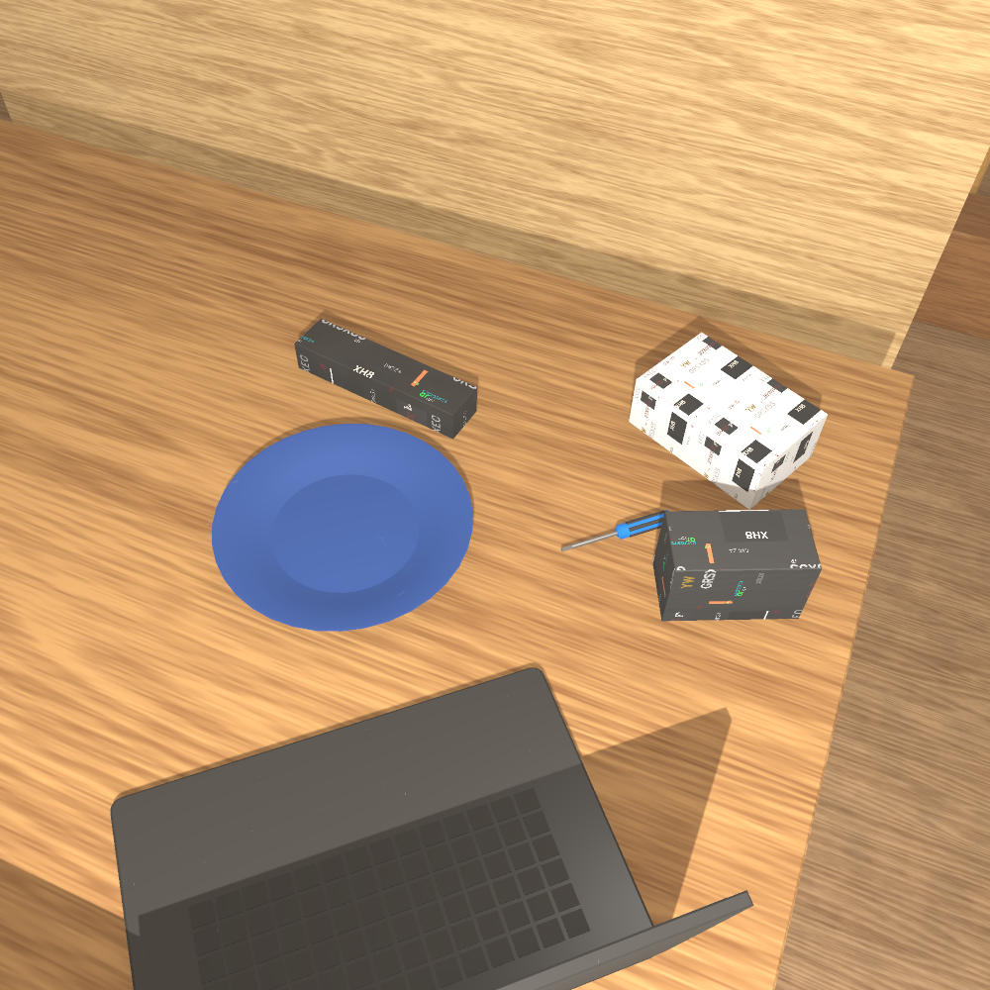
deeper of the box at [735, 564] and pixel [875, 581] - pixel [875, 581]
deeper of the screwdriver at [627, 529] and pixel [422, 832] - the screwdriver at [627, 529]
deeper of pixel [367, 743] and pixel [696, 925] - pixel [367, 743]
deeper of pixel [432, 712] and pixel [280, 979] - pixel [432, 712]
